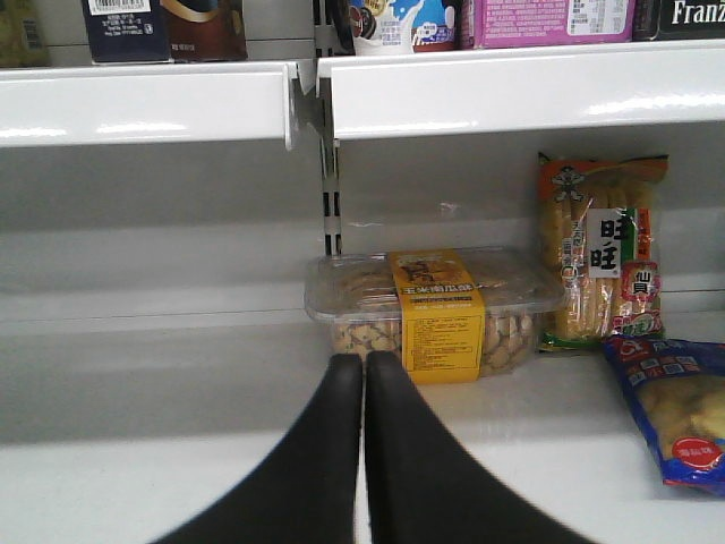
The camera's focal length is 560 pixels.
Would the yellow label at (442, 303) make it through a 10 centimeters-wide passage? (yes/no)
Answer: Yes.
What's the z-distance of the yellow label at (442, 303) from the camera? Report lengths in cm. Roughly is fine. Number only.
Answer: 49
